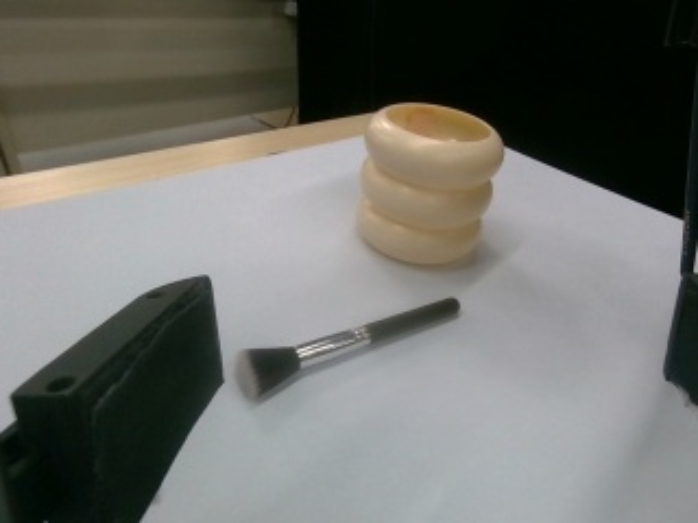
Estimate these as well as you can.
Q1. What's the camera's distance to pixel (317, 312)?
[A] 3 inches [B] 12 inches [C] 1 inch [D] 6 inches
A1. B

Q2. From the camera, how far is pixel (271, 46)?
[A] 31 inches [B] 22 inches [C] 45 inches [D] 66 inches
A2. D

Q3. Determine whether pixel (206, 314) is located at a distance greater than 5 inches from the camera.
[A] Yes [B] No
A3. B

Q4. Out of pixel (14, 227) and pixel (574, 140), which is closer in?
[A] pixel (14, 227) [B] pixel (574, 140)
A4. A

